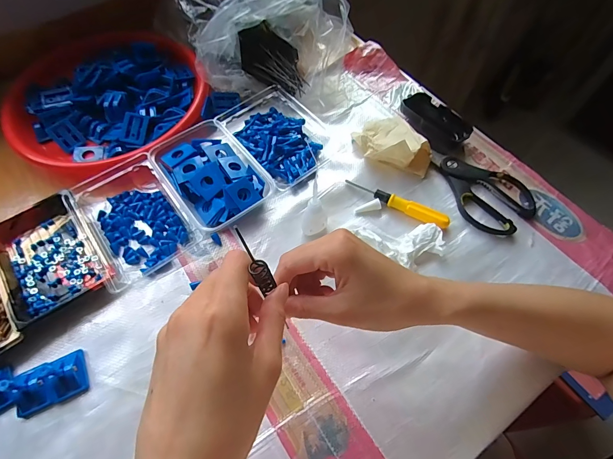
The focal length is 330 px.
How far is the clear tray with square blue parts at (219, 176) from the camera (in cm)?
45.7
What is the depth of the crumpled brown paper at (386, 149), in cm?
47.4
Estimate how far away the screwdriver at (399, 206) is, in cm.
44.3
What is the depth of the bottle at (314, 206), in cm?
39.7
